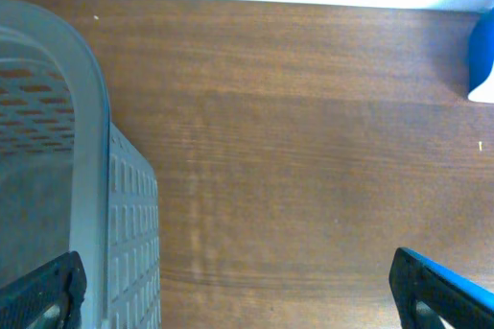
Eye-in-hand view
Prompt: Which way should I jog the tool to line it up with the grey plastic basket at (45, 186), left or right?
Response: left

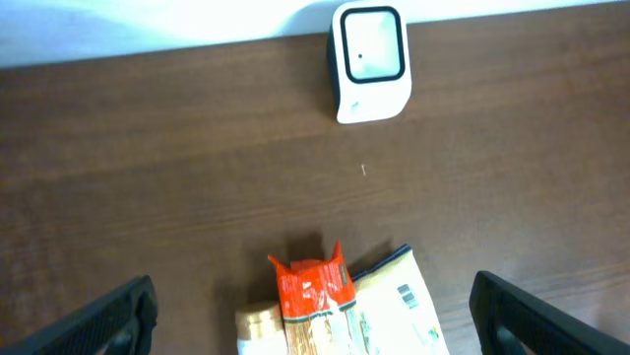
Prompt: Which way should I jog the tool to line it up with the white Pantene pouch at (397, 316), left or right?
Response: right

